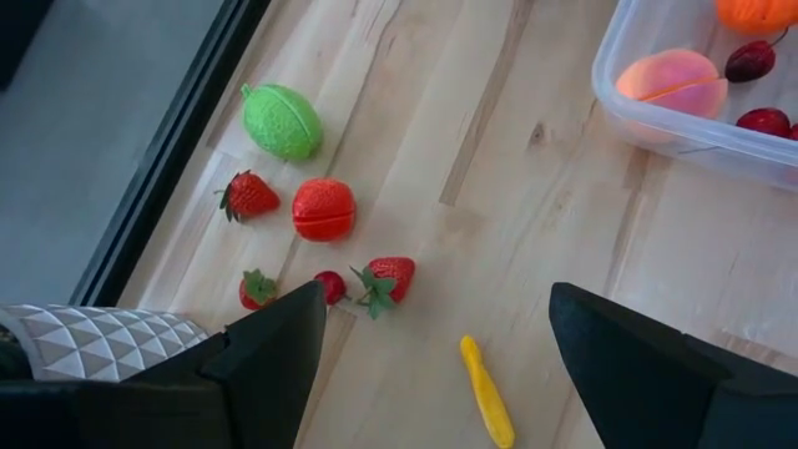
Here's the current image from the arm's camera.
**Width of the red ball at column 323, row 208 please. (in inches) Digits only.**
1.6

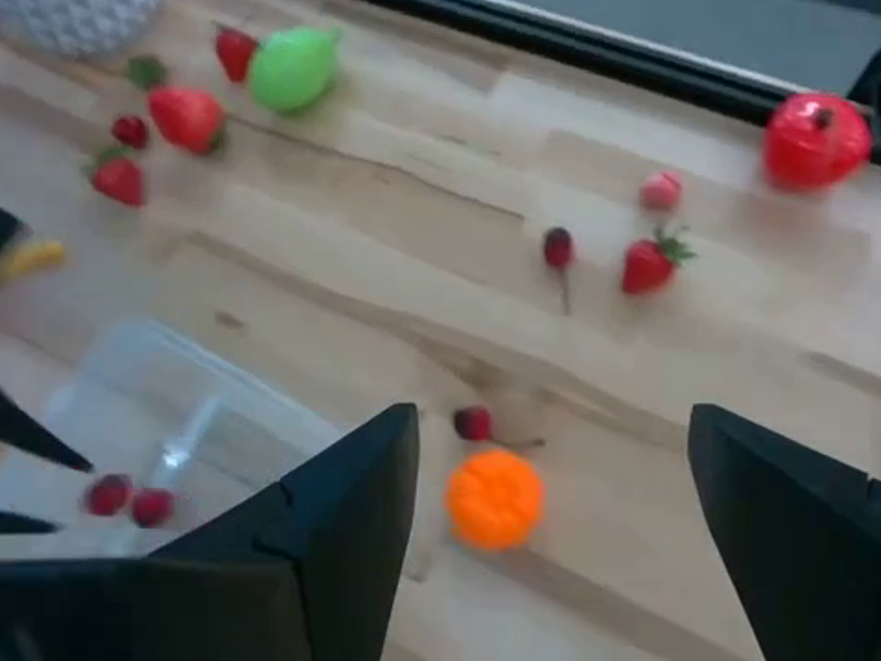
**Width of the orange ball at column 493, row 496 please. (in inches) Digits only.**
2.0

